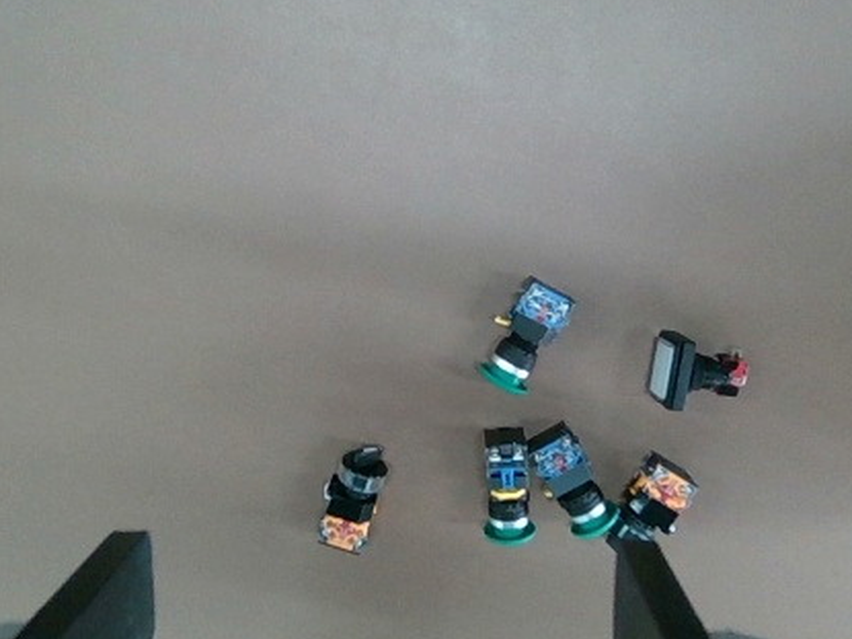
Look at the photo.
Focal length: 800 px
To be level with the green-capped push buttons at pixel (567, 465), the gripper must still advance 39 cm.
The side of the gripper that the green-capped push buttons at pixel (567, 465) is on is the right.
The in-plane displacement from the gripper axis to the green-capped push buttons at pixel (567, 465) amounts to 10 cm right and 13 cm down.
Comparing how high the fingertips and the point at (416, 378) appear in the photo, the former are lower.
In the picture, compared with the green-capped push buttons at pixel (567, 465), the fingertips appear lower.
